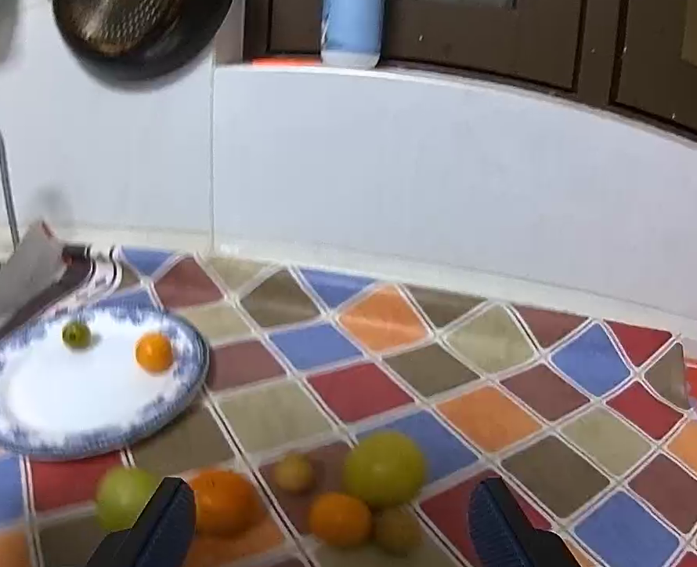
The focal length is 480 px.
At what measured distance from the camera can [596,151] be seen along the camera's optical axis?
0.419 metres

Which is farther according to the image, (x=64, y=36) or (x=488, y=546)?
(x=64, y=36)

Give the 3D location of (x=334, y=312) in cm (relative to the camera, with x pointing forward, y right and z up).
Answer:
(49.1, -1.4, -2.9)

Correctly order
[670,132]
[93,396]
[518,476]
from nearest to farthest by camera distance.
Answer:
[518,476] → [93,396] → [670,132]

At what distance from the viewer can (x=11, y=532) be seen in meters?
0.217

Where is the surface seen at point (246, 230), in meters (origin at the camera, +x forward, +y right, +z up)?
(0.520, -0.111, 0.059)

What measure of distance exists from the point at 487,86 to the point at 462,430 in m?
0.318

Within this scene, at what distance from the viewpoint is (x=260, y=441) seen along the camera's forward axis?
1.068ft

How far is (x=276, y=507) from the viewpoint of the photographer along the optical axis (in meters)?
0.273

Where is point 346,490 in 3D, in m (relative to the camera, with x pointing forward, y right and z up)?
(0.270, -0.001, -0.123)

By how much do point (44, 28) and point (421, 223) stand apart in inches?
20.16

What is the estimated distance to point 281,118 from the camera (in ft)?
1.522

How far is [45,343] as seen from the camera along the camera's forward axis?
0.398 meters

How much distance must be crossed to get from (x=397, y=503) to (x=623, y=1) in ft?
1.789

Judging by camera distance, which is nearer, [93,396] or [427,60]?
[93,396]

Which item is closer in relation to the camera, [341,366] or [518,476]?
[518,476]

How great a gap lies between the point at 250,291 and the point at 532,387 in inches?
11.87

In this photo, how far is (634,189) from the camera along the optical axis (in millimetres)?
424

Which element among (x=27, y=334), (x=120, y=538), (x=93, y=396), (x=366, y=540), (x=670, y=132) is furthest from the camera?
(x=670, y=132)

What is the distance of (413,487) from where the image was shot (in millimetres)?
263

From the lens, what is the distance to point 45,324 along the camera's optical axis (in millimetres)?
422

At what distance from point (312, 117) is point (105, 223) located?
0.292 metres

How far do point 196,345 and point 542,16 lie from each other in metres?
0.485
